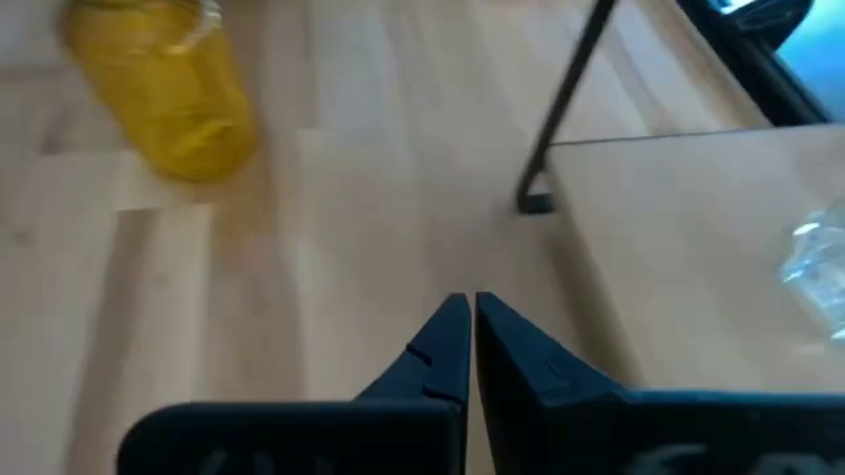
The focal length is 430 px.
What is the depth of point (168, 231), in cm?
20.9
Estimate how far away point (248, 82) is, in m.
0.268
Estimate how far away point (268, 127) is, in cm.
25.0
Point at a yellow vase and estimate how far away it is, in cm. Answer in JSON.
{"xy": [148, 45], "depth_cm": 16.5}
